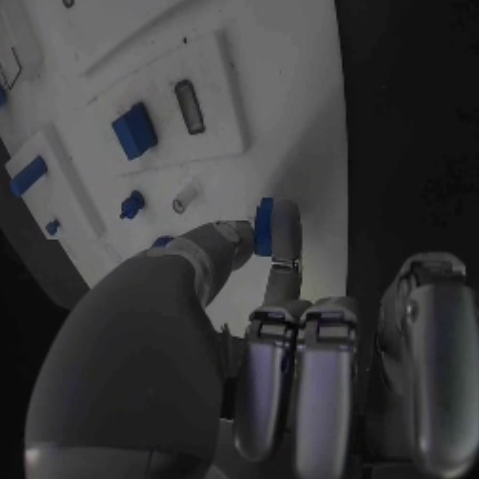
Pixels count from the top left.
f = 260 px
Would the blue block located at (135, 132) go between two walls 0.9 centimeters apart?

No.

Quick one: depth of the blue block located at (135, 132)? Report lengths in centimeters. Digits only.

13.5

